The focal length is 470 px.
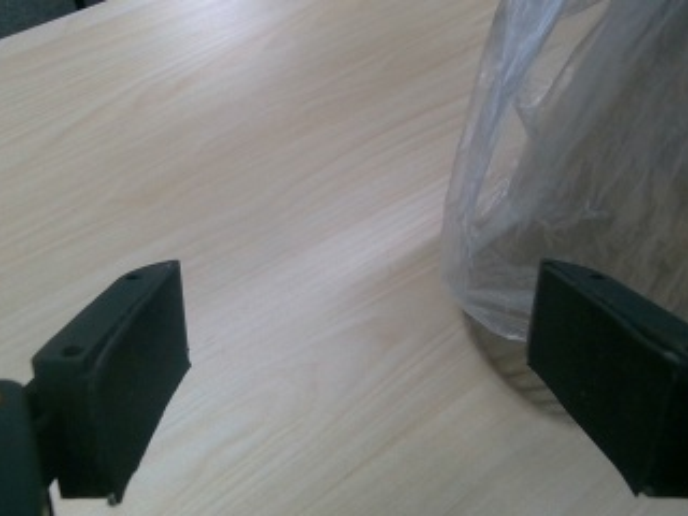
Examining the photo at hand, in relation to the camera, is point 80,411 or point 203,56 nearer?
point 80,411

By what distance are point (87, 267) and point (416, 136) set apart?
0.251 metres

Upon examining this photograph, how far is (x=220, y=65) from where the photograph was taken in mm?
363

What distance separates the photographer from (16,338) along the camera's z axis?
267mm

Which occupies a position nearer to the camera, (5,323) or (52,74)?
(5,323)

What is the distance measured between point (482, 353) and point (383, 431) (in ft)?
0.264

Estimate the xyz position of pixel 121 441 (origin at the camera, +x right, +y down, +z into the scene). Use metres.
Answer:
(-0.034, 0.028, 0.069)

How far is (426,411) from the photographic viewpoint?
0.284 meters

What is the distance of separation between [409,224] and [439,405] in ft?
0.398

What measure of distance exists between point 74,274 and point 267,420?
0.505 ft

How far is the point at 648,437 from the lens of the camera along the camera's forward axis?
7.1 centimetres

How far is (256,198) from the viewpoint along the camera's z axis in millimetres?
323

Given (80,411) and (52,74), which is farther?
(52,74)

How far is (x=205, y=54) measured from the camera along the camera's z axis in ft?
1.199

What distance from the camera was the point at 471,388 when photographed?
0.293m

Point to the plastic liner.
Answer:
(609,162)

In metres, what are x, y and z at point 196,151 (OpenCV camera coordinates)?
(-0.107, -0.077, 0.331)

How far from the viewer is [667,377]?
0.068m
